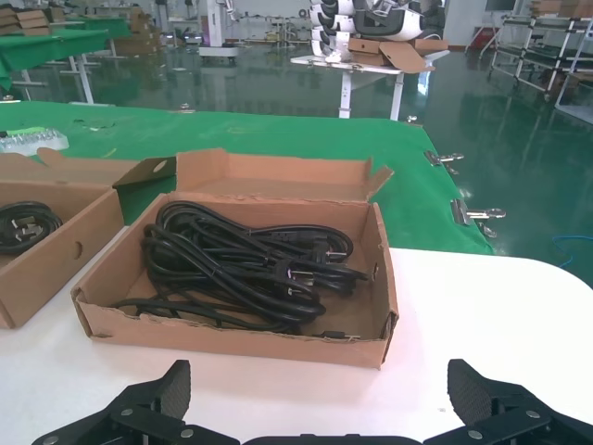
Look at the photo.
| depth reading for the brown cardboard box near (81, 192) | 431 millimetres |
